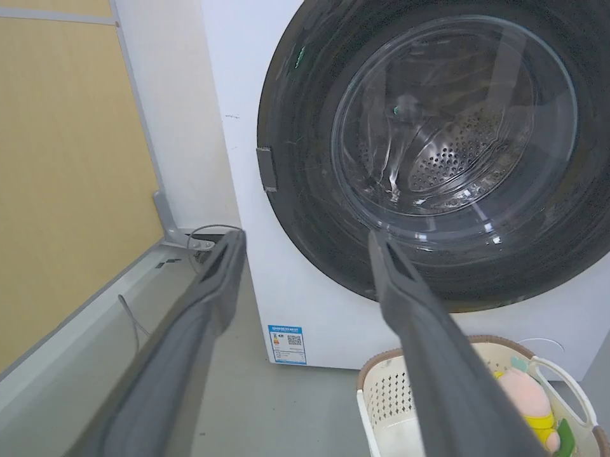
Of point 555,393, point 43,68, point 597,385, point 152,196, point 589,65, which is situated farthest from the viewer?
point 152,196

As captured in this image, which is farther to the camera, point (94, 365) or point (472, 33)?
point (94, 365)

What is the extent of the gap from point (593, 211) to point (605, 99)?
0.442ft

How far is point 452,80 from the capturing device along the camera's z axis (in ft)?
1.274

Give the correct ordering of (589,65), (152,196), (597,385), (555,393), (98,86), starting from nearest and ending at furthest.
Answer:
(589,65)
(555,393)
(597,385)
(98,86)
(152,196)

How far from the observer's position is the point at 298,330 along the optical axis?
2.004 ft

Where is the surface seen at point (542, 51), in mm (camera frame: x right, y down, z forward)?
(274, -205, 332)

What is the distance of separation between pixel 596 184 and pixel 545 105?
0.383 ft

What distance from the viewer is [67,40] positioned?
29.18 inches

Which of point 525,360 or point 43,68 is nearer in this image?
point 525,360

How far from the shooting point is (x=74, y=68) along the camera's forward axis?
769 mm

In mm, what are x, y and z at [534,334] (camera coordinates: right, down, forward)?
(394, 183, 515)

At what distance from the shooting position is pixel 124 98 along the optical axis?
0.934 m

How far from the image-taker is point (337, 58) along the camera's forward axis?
0.356 m

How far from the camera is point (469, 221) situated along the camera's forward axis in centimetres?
47.1

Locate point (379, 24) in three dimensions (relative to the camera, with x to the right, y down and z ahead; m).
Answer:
(0.082, -0.228, 0.333)

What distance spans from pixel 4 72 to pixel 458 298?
3.180 ft

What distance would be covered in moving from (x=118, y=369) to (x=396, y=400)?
0.625m

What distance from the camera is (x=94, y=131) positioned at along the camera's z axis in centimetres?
84.5

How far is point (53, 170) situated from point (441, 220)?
87.6 cm

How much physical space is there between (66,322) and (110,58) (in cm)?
73.5

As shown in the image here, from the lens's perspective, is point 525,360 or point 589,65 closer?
point 589,65

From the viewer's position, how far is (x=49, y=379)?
0.741m
